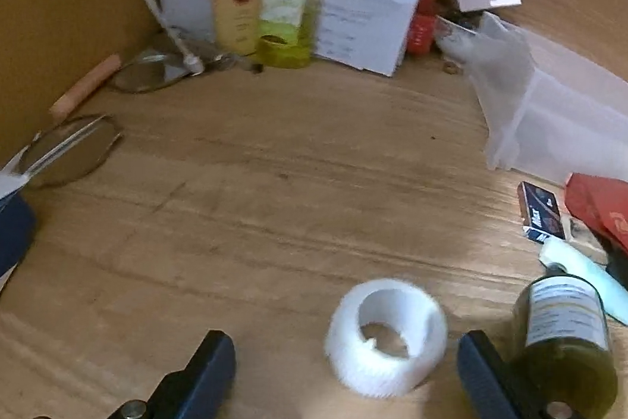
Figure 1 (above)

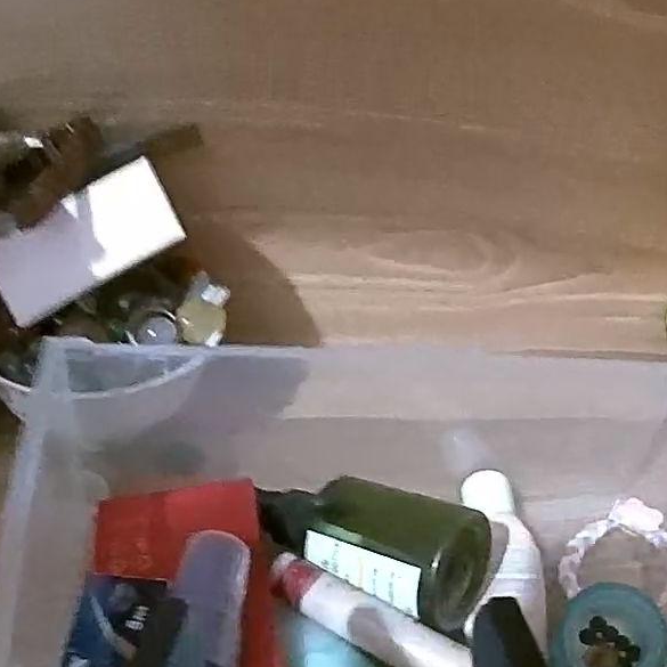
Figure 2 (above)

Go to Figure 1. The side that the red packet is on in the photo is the right.
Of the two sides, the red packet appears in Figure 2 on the left.
